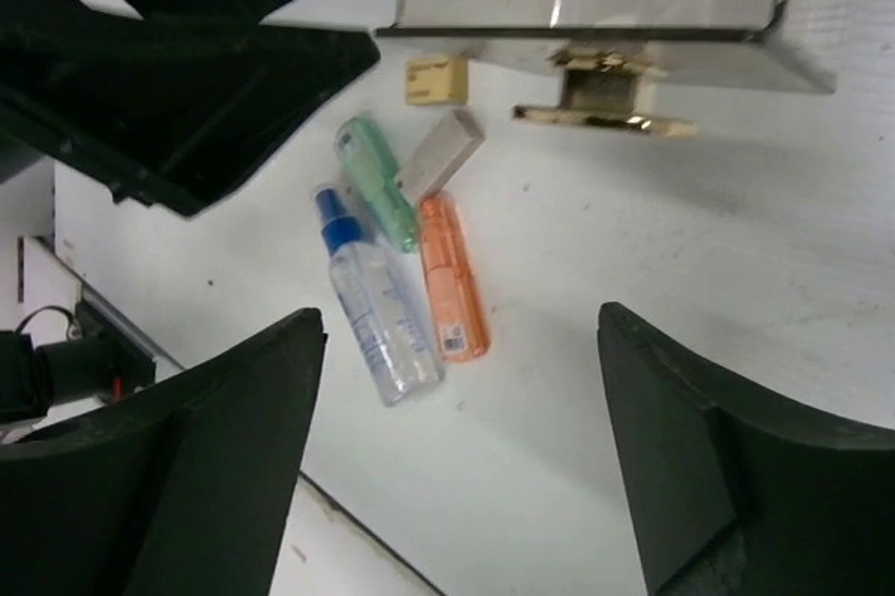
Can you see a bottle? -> yes
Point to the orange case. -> 453,277
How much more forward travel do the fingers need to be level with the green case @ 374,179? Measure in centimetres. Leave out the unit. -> 15.4
